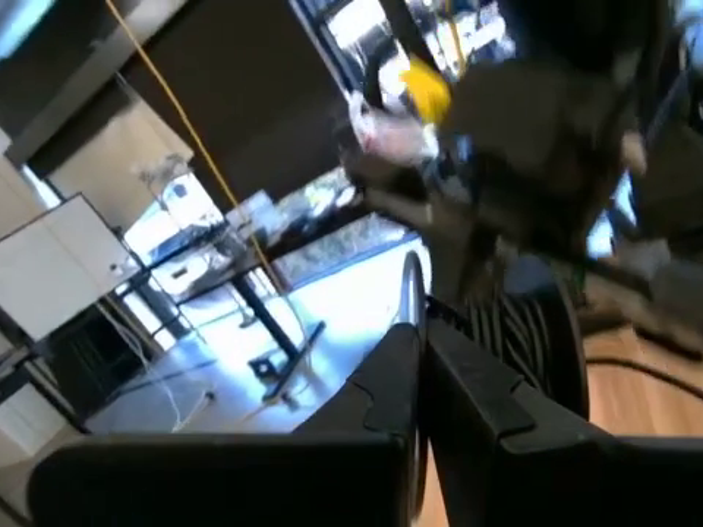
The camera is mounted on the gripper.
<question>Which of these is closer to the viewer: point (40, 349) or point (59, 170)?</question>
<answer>Point (40, 349).</answer>
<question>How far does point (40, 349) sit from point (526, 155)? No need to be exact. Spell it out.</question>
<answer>Three hundred six centimetres.</answer>
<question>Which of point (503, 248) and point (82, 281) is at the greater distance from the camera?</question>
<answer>Point (82, 281).</answer>
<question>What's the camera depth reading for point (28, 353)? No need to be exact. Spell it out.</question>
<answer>Two hundred fifty-nine centimetres.</answer>
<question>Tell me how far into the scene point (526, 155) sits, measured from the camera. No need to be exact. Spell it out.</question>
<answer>Seventeen centimetres.</answer>
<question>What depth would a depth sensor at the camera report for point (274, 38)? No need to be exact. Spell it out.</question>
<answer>Three hundred nineteen centimetres.</answer>
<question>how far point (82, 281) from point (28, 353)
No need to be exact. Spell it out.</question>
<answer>One hundred thirty-seven centimetres.</answer>
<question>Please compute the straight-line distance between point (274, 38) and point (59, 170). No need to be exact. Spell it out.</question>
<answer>Two hundred twenty-two centimetres.</answer>
